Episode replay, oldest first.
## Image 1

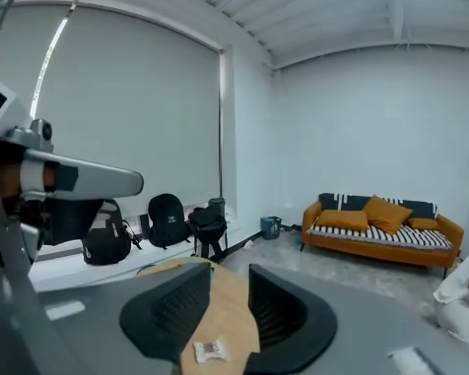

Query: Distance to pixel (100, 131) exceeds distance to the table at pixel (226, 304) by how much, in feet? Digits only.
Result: 1.2
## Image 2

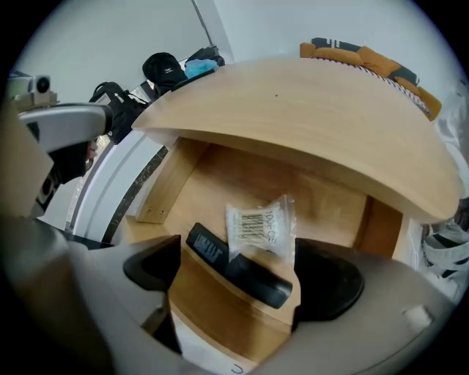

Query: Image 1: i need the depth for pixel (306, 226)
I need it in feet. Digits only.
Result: 5.1
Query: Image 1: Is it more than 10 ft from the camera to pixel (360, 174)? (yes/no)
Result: No.
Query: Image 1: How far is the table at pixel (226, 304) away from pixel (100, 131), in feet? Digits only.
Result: 4.5
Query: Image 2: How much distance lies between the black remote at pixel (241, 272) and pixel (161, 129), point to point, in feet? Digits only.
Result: 0.8
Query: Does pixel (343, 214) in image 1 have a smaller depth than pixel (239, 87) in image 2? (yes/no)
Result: No.
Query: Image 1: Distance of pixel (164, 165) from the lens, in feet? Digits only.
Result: 4.2
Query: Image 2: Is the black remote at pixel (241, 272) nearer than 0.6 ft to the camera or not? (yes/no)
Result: Yes.
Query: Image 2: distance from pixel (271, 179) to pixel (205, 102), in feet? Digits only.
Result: 0.5
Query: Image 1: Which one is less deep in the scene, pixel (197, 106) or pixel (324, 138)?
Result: pixel (197, 106)
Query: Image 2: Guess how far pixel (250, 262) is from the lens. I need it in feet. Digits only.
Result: 0.4
